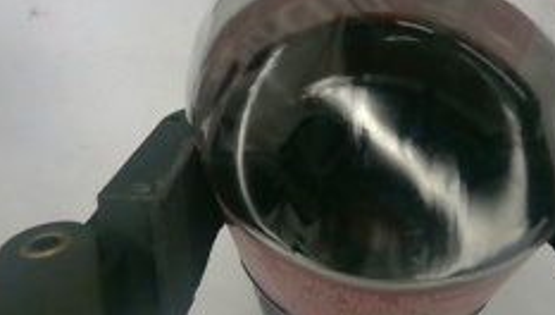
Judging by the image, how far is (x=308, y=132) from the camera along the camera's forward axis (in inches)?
2.67

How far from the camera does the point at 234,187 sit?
75 millimetres

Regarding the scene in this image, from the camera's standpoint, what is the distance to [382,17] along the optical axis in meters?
0.063

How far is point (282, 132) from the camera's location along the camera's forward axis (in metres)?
0.070

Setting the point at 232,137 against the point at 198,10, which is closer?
the point at 232,137

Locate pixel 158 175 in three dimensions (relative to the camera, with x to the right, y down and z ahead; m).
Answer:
(-0.017, 0.002, 0.078)

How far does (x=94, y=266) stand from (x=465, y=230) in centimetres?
4.6

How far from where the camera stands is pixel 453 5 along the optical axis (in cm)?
6.2

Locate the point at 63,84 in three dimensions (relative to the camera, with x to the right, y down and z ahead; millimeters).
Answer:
(-105, -37, 266)

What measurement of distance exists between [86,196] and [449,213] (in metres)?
0.195

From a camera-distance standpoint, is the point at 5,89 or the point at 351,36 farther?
the point at 5,89

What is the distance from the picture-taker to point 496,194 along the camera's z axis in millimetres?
66

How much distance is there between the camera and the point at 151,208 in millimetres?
72

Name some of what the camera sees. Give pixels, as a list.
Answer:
- small clear cola bottle (398, 144)

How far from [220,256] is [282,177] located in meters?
0.147

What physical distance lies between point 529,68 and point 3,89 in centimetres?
26.5

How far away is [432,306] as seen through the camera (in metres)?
0.077
